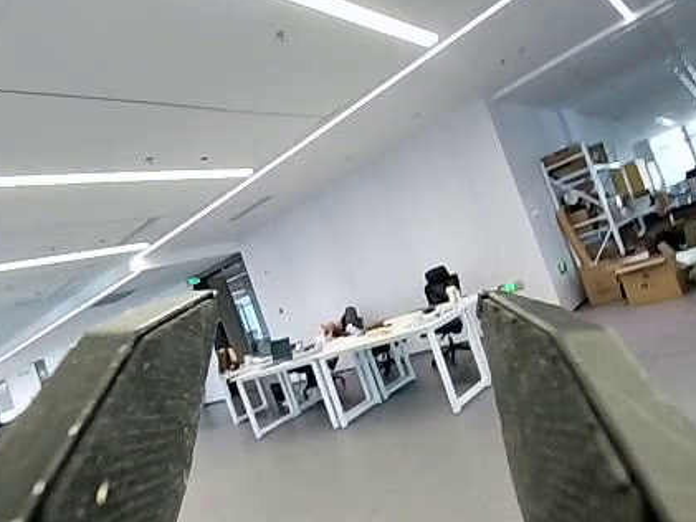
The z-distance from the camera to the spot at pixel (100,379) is 6.3 cm.
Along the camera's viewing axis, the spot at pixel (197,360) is 8.9 cm out.
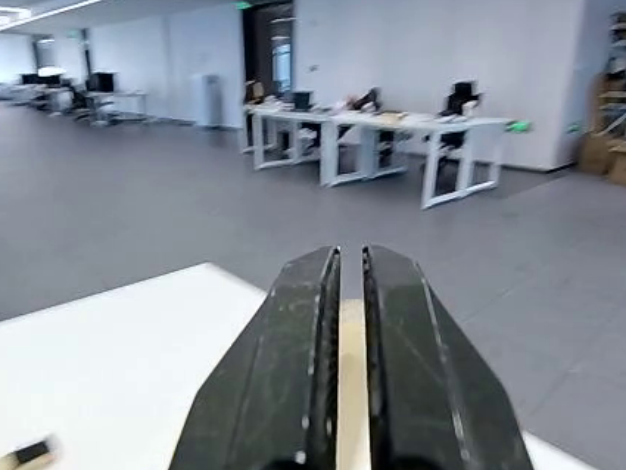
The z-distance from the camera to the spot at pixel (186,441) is 5.9 cm.
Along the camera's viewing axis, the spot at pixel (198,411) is 6.1 cm out.
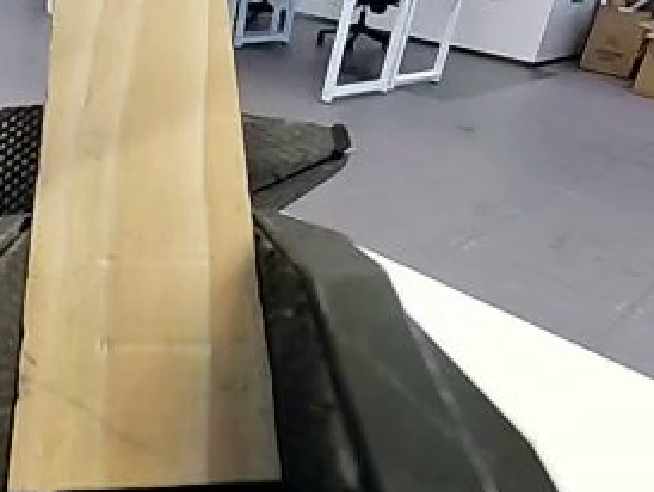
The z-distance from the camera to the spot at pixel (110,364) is 8.4 cm.
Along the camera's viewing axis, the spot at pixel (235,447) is 8.3 cm out.
